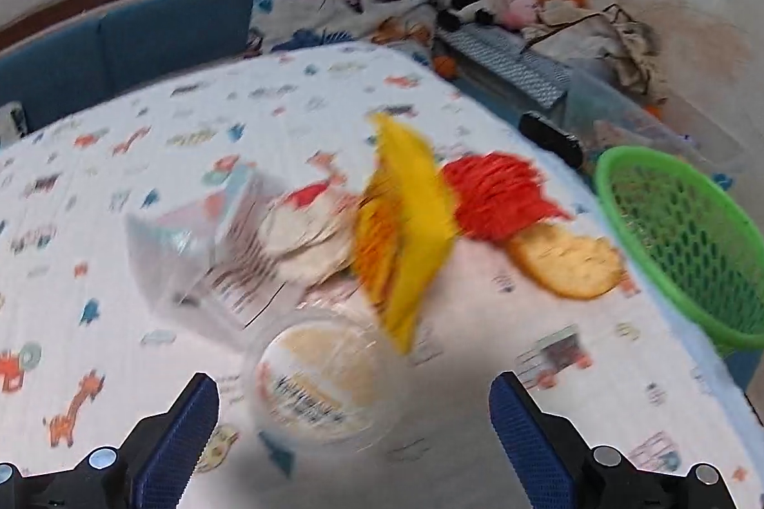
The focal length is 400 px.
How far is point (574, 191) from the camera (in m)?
0.295
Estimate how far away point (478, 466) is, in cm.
16.4
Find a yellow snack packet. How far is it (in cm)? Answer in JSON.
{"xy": [407, 210], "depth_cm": 15.2}
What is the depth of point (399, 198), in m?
0.160
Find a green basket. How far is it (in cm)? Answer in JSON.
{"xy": [690, 239], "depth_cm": 37.2}
